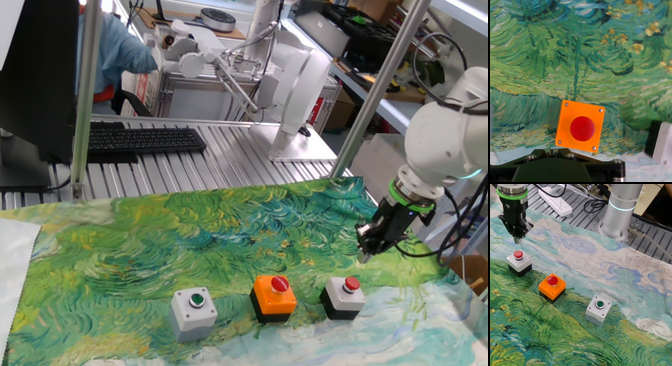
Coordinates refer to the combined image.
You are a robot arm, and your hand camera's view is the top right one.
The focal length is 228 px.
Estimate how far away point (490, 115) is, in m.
0.417
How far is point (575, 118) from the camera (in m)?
0.364
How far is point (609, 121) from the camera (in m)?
0.450
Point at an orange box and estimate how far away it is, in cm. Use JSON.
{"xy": [581, 127], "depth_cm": 36.2}
